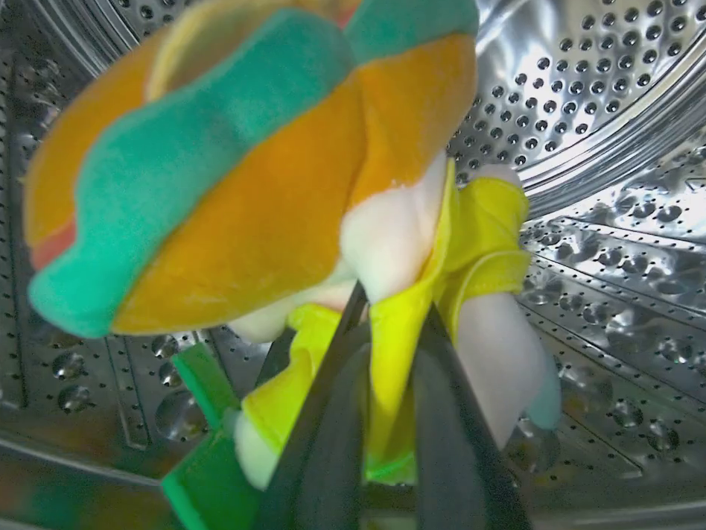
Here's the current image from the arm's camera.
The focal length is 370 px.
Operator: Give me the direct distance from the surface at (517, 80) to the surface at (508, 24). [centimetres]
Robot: 4.0 centimetres
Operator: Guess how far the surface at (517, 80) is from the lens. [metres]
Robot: 0.262 metres
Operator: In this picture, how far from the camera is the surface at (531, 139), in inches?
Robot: 10.7 inches
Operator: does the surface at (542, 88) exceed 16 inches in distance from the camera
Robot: No
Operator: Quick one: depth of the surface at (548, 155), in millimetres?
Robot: 268 millimetres
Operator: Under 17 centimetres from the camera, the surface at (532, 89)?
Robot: No
